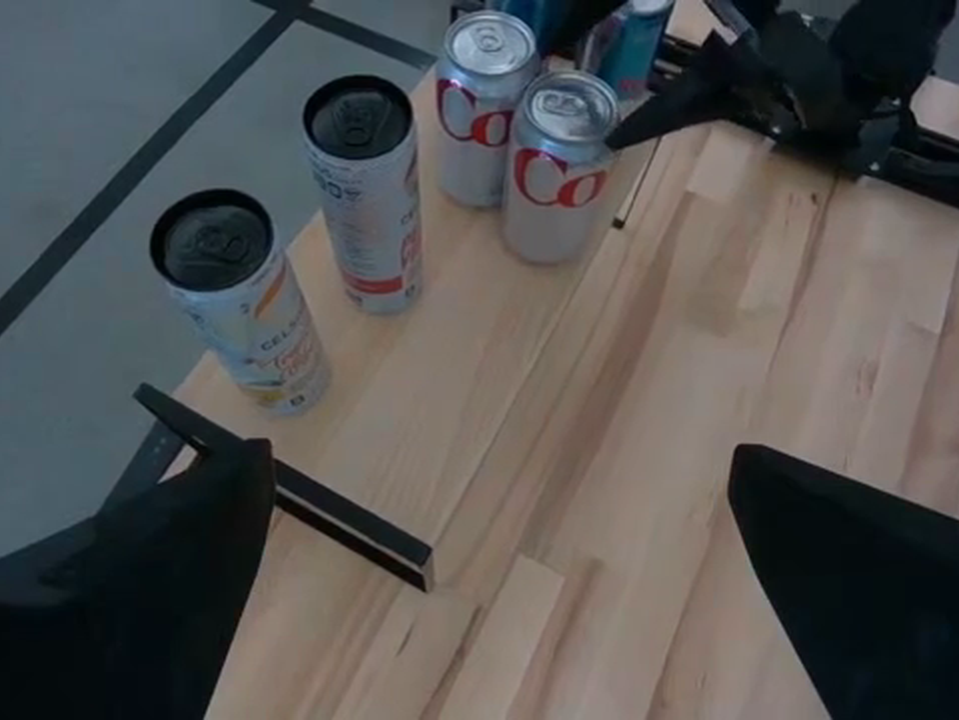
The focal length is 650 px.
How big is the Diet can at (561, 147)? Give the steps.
True size ≈ 12.7 cm
Opposite edges: (551, 262), (569, 73)
Apparent size = √((569 − 551)² + (262 − 73)²) = 190 px
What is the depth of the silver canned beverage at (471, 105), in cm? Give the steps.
True size ≈ 4.9 cm
Opposite edges: (437, 96), (512, 117)
Apparent size = √((512 − 437)² + (117 − 96)²) = 78 px
Depth = focal length × true size ÷ apparent size = 650 × 4.9 ÷ 78 = 40.8 cm
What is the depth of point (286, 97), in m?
1.843
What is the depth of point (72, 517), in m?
1.347
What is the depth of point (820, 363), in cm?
60.4
